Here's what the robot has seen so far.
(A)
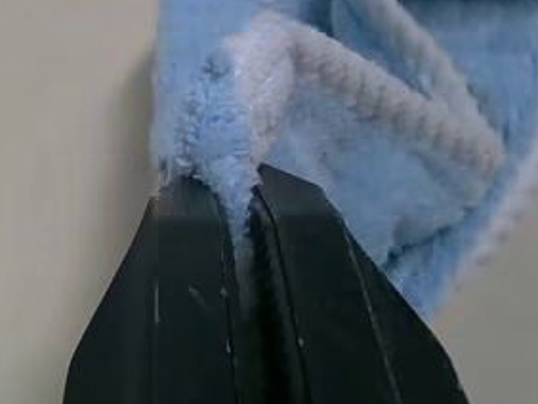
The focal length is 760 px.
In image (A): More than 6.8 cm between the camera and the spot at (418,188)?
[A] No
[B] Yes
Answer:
B
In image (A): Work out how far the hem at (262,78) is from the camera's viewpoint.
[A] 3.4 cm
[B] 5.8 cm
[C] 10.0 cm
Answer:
C
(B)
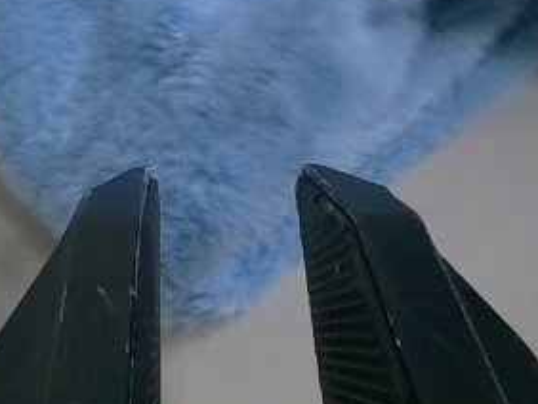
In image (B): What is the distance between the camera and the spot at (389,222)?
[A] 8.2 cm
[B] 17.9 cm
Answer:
A
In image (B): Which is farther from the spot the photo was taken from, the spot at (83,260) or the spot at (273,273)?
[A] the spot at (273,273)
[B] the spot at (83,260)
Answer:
A
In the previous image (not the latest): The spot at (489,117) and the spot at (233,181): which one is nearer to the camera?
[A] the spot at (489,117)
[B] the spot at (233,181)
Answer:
B
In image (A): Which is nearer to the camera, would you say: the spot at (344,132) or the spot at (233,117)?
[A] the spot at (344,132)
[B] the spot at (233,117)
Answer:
B
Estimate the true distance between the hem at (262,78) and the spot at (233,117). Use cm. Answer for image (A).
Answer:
1.1 cm
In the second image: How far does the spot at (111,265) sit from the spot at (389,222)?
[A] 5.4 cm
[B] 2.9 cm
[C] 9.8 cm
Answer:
B
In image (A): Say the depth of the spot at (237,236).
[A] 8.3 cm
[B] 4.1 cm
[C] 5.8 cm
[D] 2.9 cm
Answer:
A
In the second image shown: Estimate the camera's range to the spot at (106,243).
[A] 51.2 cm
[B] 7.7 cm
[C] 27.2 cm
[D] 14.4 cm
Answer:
B
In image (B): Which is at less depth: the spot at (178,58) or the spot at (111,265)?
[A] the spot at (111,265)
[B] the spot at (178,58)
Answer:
A
